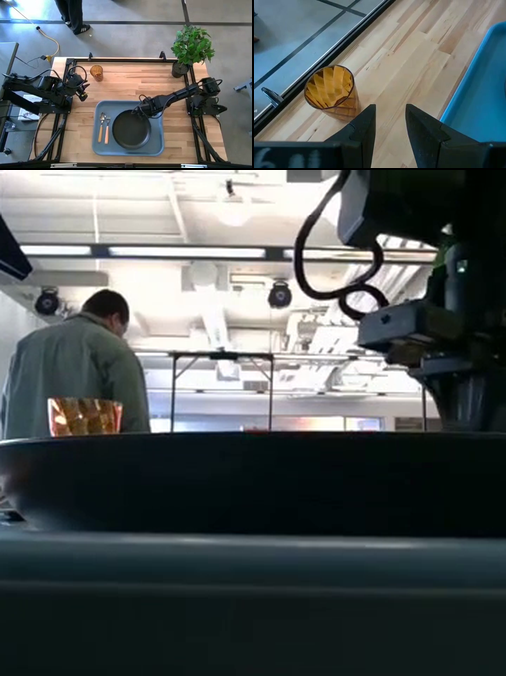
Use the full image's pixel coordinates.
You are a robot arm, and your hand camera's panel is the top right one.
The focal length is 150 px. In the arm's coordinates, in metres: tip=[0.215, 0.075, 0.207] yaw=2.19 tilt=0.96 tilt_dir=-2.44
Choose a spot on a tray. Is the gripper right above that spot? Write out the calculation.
Tray: at (480, 98)
Where the gripper would land: (398, 160)
Gap right in the image ≈ 0.190 m
Gap up in the image ≈ 0.119 m
Image right, in the arm's axes = (cos(yaw), sin(yaw)) = (cos(2.19), sin(2.19)) = (-0.580, 0.814)
Image up, in the arm's axes = (-sin(yaw), cos(yaw)) = (-0.814, -0.580)
Move = gap right · image right + gap up · image up = 0.190 · (-0.580, 0.814) + 0.119 · (-0.814, -0.580) = (-0.207, 0.086) m
New position = tip + move = (0.215, 0.075) + (-0.207, 0.086) = (0.008, 0.161) m
Distance to move = √((-0.207)² + 0.086²) = 0.224 m
Lined up (within 0.02 m)? 0.224 ≥ 0.02, so no
